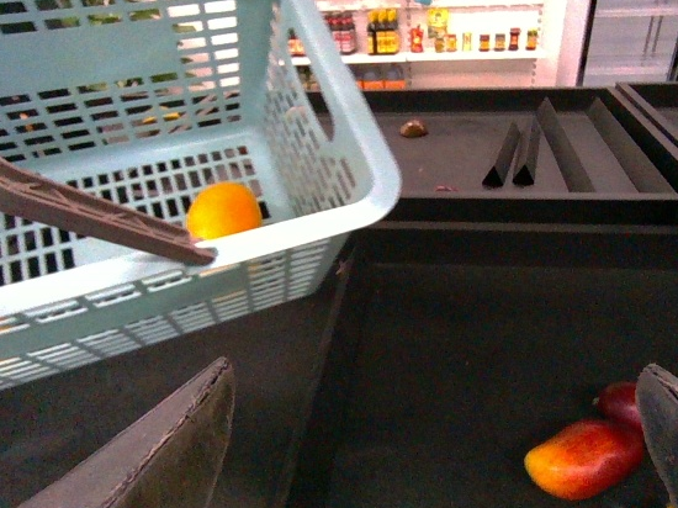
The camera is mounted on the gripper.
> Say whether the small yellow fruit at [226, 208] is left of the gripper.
yes
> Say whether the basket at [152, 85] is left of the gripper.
yes
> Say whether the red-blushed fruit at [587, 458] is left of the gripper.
no
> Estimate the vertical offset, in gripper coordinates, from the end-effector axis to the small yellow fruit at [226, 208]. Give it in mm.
87 millimeters down
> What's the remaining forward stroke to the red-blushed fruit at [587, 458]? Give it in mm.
243 millimeters
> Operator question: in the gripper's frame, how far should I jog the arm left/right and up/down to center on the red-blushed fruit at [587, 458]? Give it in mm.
178 millimeters right, 325 millimeters down
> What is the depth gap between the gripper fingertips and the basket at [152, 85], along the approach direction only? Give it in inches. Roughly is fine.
15 inches
